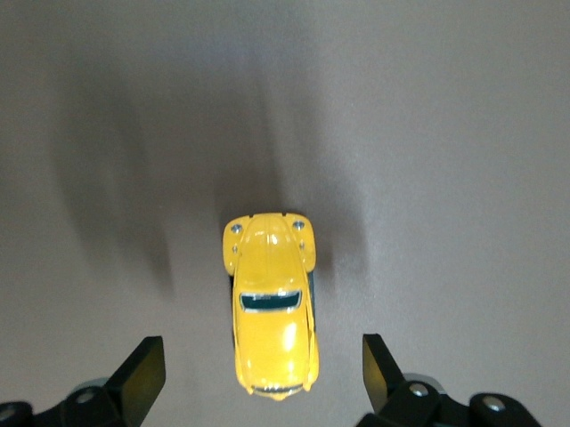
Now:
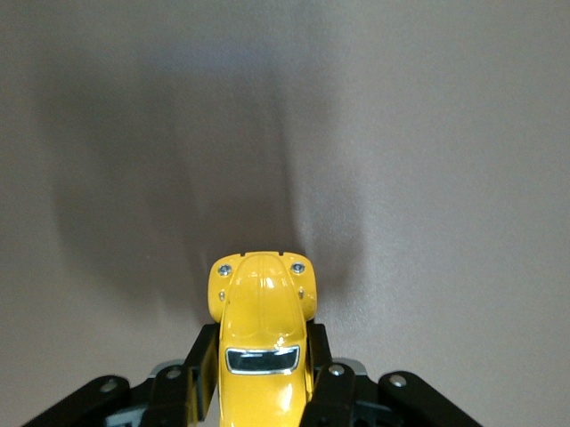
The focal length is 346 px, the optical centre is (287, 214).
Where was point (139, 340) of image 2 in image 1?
[157, 283]
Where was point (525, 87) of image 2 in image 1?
[485, 37]
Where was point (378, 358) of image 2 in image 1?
[368, 290]
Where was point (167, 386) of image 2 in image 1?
on the gripper
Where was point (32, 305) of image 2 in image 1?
[64, 257]
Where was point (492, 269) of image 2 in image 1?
[465, 205]
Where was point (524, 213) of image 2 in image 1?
[490, 151]
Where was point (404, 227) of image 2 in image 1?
[384, 170]
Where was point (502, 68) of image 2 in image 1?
[463, 21]
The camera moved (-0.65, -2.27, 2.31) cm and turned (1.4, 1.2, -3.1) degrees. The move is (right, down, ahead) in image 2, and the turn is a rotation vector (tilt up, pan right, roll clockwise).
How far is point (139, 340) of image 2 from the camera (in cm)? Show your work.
In image 1: (157, 283)
Lens distortion: small
With the camera's turn undone = (157, 283) rotated by (-1.4, -1.2, 3.1) degrees = (144, 285)
Disparity in y = 285 - 340 = -55 px
Pixels from centre = 285 - 214 = 71 px
Depth = (focal length · move down - pixels from centre · move ahead) / disparity = (346 · (-2.27) - 71 · 2.31) / (-55) = (-785.42 - 164.01) / (-55) = -949.43 / (-55) = 17.3 cm
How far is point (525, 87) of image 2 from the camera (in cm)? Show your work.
In image 1: (485, 37)
Lens distortion: small
With the camera's turn undone = (485, 37) rotated by (-1.4, -1.2, 3.1) degrees = (482, 60)
Disparity in x = 482 - 525 = -43 px
Pixels from centre = 482 - 287 = 195 px
Depth = (focal length · move right - pixels from centre · move ahead) / disparity = (346 · (-0.65) - 195 · 2.31) / (-43) = (-224.9 - 450.45) / (-43) = -675.35 / (-43) = 15.7 cm
